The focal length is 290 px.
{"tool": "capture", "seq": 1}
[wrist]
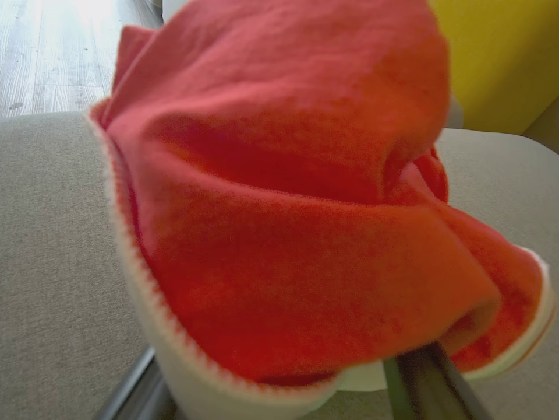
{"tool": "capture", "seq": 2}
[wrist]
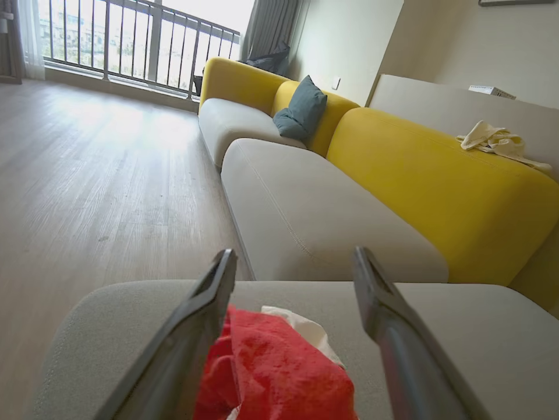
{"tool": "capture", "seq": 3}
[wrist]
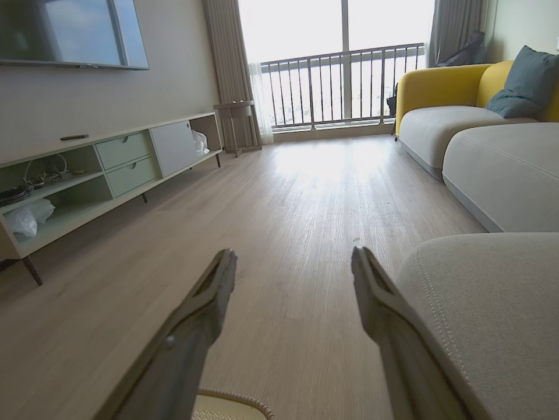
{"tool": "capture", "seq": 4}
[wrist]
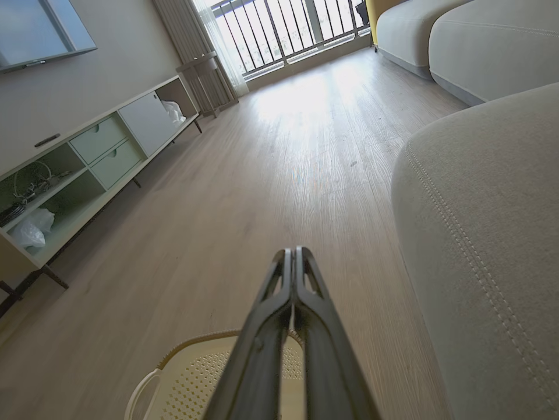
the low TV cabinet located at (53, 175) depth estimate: 1.430 metres
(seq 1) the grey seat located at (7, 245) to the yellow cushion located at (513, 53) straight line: 0.913 metres
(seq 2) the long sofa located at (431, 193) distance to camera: 0.954 metres
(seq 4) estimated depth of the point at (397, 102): 1.481 metres
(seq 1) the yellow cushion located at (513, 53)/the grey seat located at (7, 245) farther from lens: the yellow cushion
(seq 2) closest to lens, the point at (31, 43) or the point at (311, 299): the point at (311, 299)
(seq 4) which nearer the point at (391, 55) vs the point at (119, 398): the point at (119, 398)
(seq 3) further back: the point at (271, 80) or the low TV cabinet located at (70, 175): the point at (271, 80)
